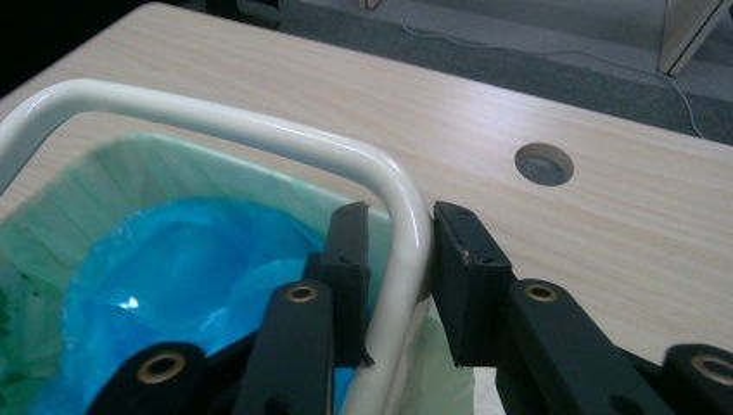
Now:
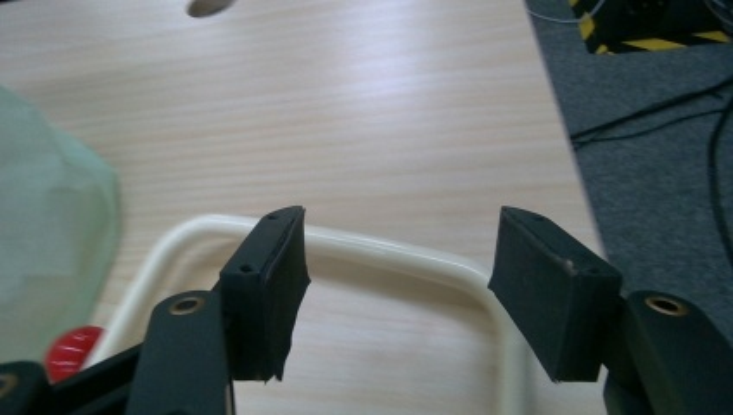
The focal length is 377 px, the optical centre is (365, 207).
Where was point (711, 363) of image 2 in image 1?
on the gripper
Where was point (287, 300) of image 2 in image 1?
on the gripper
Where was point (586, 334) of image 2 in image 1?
on the gripper
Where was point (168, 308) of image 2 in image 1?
on the gripper
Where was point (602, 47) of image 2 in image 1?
out of view
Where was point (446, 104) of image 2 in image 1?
out of view
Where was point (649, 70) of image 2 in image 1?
out of view
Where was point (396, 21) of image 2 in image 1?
out of view
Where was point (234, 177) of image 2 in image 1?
out of view
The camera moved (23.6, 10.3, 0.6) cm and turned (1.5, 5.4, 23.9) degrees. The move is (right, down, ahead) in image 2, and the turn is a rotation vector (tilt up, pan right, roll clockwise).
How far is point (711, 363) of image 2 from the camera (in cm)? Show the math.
Match in image 1: it moves with the camera, so can't triangulate
Depth ≈ 5.4 cm
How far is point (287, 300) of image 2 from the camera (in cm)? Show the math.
Match in image 1: it moves with the camera, so can't triangulate
Depth ≈ 8.4 cm
